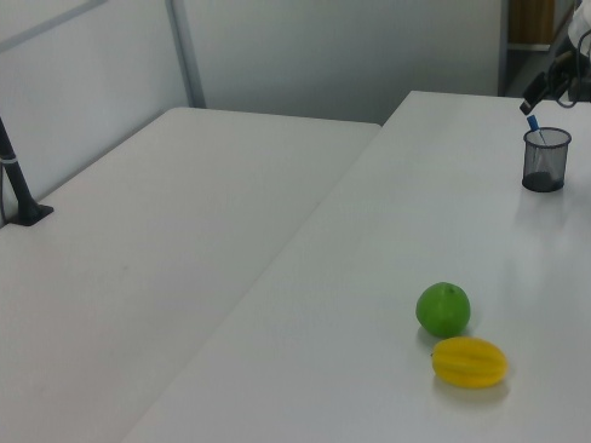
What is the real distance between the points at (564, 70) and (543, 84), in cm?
4.2
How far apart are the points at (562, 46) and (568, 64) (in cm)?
3.2
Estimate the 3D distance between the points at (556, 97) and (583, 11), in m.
0.23
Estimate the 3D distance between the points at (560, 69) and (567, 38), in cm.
5.3
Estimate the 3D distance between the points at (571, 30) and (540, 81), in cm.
9.6
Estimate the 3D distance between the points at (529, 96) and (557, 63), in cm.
7.3
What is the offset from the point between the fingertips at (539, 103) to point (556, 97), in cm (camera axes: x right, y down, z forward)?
3.6, -1.5, 1.5
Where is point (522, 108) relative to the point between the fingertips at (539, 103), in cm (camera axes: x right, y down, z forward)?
-3.9, 1.8, -3.5
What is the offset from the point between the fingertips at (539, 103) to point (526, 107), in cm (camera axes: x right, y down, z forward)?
-3.4, 1.8, -4.4
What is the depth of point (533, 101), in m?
1.31
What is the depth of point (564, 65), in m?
1.26
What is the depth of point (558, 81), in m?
1.30
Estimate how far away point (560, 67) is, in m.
1.27
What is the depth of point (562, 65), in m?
1.27
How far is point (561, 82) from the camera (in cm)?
130.7
